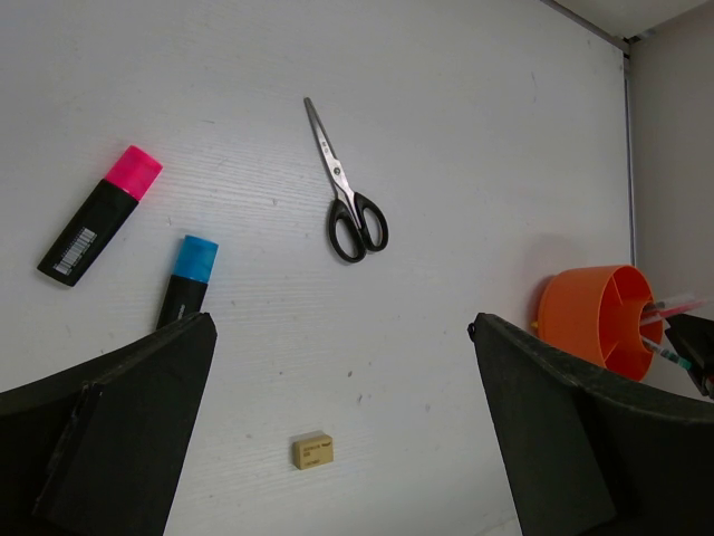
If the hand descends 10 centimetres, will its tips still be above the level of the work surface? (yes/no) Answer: yes
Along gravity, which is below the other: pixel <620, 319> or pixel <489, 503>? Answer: pixel <489, 503>
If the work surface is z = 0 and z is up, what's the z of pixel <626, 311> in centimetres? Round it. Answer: 10 centimetres
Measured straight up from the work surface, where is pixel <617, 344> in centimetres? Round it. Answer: 9 centimetres
